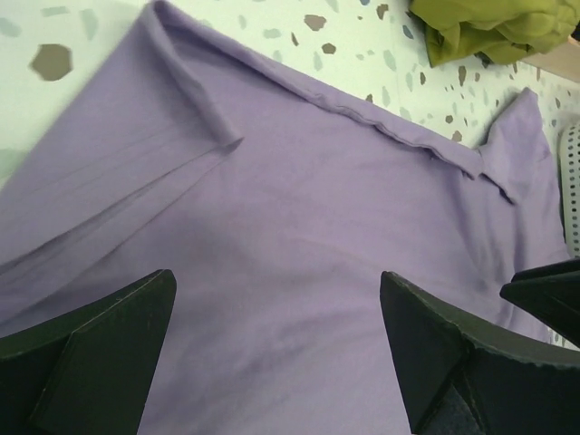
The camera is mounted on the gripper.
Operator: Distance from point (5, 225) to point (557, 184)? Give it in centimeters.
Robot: About 63.2 cm apart.
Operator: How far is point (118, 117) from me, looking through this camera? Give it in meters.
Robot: Close to 0.175 m.
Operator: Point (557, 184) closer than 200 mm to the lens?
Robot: No.
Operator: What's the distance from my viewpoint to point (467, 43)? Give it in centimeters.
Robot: About 34.7 cm.
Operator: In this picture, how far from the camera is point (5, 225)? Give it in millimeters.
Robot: Depth: 147 mm.
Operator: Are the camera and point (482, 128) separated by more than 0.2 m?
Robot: Yes.
